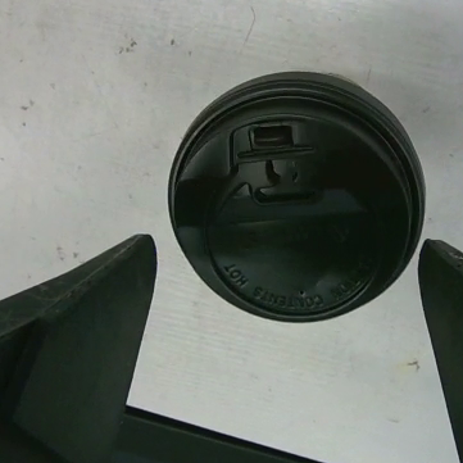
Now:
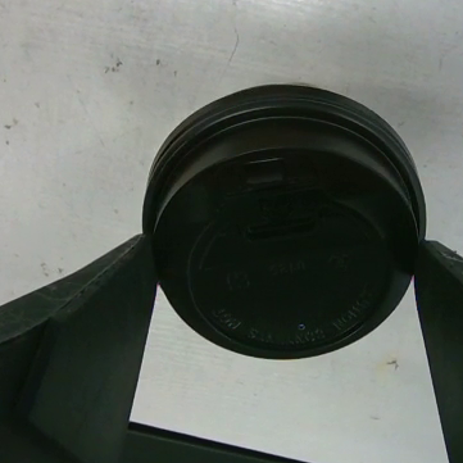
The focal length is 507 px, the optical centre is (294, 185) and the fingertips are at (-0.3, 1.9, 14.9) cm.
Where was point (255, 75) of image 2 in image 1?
[272, 56]
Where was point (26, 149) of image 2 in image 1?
[42, 131]
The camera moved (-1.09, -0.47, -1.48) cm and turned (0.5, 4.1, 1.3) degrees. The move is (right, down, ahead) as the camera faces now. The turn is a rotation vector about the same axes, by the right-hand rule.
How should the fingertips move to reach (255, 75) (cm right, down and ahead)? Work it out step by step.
Match in image 1: (272, 56)
Lens distortion: small
With the camera's turn undone = (272, 56) rotated by (-0.5, -4.1, -1.3) degrees = (233, 61)
Parallax in x = 233 - 255 = -22 px
Pixels from centre = 233 - 294 = -61 px
Depth = (focal length * move right - pixels from centre * move ahead) / parallax = (507 * (-1.09) - (-61) * (-1.48)) / (-22) = (-552.63 - 90.28) / (-22) = -642.91 / (-22) = 29.2 cm
Right of the camera = (x - centre x) * depth / focal length = (255 - 294) * 29.2 / 507 = -2.2 cm
Down from the camera = (y - centre y) * depth / focal length = (75 - 185) * 29.2 / 507 = -6.3 cm
From the fingertips = (right, down, depth) - fingertips = (-2.2, -6.3, 29.2) - (-0.3, 1.9, 14.9) = (-1.9, -8.2, 14.3) cm
Would closing now pinch that exact spot? no
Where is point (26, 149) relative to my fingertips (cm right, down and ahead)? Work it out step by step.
Match in image 1: (42, 131)
Lens distortion: small
With the camera's turn undone = (42, 131) rotated by (-0.5, -4.1, -1.3) degrees = (-6, 140)
Parallax in x = -6 - 26 = -32 px
Pixels from centre = -6 - 294 = -300 px
Depth = (focal length * move right - pixels from centre * move ahead) / parallax = (507 * (-1.09) - (-300) * (-1.48)) / (-32) = (-552.63 - 444) / (-32) = -996.63 / (-32) = 31.1 cm
Right of the camera ≈ -16.6 cm
Down from the camera ≈ -2.2 cm
From the fingertips = (right, down, depth) - fingertips = (-16.6, -2.2, 31.1) - (-0.3, 1.9, 14.9) = (-16.3, -4.1, 16.2) cm
Would closing now pinch that exact spot? no
